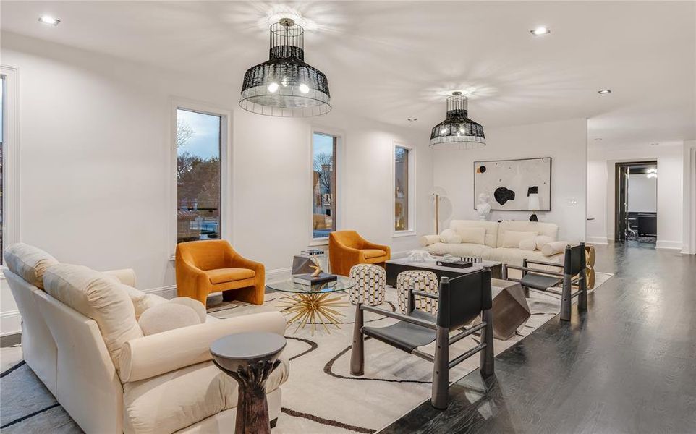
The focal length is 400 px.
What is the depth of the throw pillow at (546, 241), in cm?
646.9
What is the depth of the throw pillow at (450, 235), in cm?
744.5
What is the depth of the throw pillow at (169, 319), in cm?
189.6
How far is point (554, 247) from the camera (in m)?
5.988
